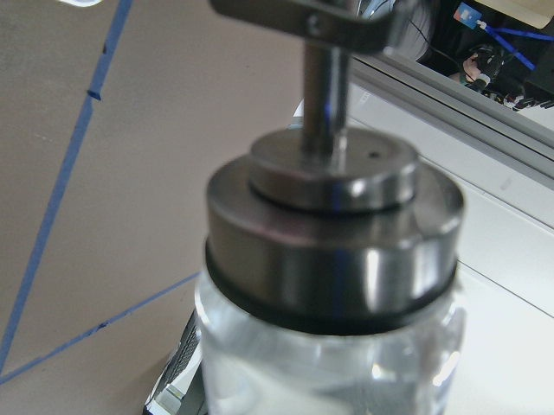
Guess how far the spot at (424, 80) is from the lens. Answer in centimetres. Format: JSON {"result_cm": 52.9}
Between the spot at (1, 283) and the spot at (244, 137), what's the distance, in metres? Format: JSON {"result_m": 0.311}
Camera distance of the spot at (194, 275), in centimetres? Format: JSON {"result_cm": 64.0}
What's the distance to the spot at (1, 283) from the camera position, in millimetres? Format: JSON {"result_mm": 280}
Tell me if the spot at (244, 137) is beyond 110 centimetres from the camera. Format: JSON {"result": false}
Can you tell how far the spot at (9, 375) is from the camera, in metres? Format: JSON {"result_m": 0.349}
